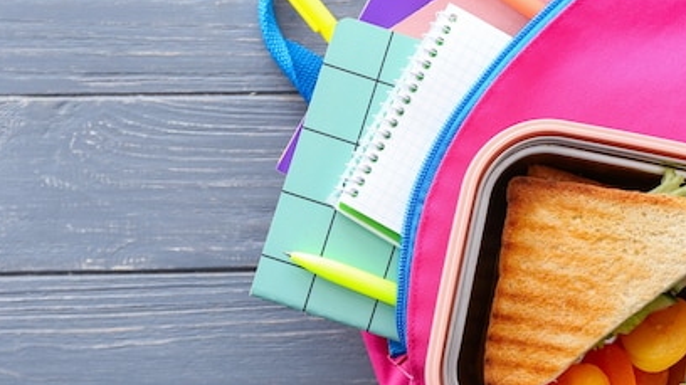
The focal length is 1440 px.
Q1. What's the camera depth reading for the grilled bread triangle?
1: 45.5 cm 2: 68.2 cm
A1. 2

Q2. What's the camera depth reading for the green pen?
1: 41.5 cm 2: 76.3 cm 3: 12.2 cm 4: 22.5 cm
A2. 2

Q3. What's the camera depth reading for the mint green notebook at column 321, row 180?
1: 44.5 cm 2: 77.9 cm
A3. 2

Q4. What's the camera depth reading for point column 44, row 269?
1: 49.1 cm 2: 249.7 cm 3: 145.2 cm 4: 84.4 cm
A4. 4

Q5. What's the camera depth reading for point column 195, row 9?
1: 287.3 cm 2: 529.4 cm 3: 155.9 cm 4: 84.6 cm
A5. 4

Q6. What's the camera depth reading for point column 614, row 259?
1: 34.2 cm 2: 68.1 cm
A6. 2

